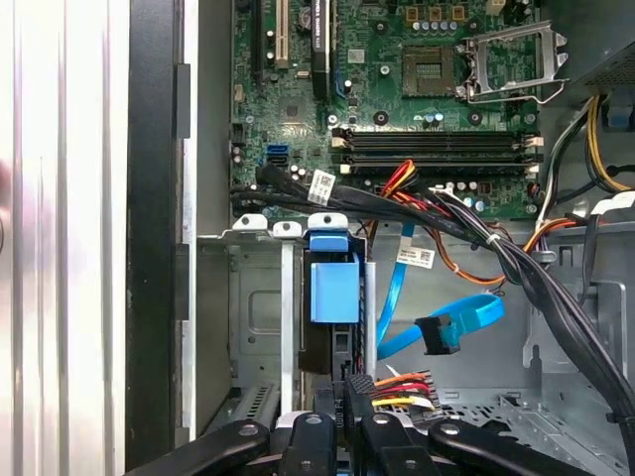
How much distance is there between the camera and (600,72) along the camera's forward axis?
0.263 m

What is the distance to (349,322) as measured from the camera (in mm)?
174

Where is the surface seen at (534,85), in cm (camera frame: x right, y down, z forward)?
(16.3, -11.7, 29.1)

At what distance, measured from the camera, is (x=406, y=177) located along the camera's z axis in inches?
9.84

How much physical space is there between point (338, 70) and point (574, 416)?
310mm

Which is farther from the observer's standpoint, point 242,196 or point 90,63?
point 90,63

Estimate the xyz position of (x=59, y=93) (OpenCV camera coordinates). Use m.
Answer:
(-0.225, -0.130, 0.341)

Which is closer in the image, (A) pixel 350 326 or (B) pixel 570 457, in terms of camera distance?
(A) pixel 350 326

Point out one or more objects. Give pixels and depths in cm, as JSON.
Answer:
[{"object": "disk", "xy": [335, 288], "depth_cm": 17.3}]

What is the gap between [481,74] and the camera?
30.7cm

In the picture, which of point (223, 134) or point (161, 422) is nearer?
point (161, 422)

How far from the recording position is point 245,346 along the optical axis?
327 millimetres

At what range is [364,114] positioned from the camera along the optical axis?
0.316m

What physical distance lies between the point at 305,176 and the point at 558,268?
0.641ft

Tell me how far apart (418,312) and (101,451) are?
11.66 inches

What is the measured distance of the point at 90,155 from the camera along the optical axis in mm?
340

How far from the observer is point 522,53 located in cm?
31.3

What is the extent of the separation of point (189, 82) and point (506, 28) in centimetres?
27.6
